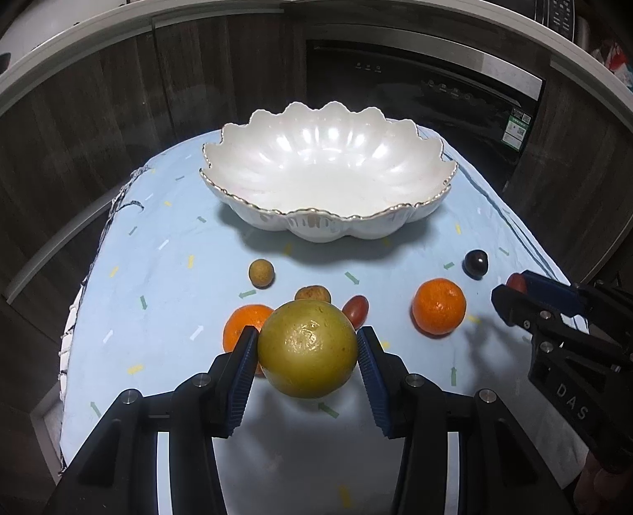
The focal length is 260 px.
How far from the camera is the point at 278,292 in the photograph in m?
0.211

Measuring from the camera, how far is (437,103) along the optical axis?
439 millimetres

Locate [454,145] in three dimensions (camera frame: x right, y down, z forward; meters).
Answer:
(0.317, -0.257, 0.481)

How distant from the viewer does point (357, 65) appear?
492mm

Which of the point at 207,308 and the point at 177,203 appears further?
the point at 177,203

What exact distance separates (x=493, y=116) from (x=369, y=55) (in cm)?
31.2

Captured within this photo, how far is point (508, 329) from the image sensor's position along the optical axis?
0.594 feet

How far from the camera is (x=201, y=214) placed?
0.902 ft

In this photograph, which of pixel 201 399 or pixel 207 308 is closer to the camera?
pixel 201 399

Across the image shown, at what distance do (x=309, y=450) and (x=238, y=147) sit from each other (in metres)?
0.338

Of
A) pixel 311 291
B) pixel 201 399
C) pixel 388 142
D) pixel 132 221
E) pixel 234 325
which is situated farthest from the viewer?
pixel 388 142

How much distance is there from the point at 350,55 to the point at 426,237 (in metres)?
0.531

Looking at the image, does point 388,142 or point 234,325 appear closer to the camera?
point 234,325

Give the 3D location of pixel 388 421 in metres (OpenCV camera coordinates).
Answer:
(0.022, 0.047, 0.061)

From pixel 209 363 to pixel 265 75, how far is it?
69.8 cm

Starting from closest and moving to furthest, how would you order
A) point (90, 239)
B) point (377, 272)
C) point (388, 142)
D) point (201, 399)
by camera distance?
point (201, 399) < point (377, 272) < point (388, 142) < point (90, 239)

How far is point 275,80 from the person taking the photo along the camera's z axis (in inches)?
23.15

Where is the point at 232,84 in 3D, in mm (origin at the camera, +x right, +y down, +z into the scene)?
(-203, -436, 505)

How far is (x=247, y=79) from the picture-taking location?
523 millimetres

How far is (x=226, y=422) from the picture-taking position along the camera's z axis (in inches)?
2.27

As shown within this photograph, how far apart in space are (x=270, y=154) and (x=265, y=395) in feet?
1.002

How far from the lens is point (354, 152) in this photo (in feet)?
1.159

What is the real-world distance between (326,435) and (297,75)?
2.663 ft
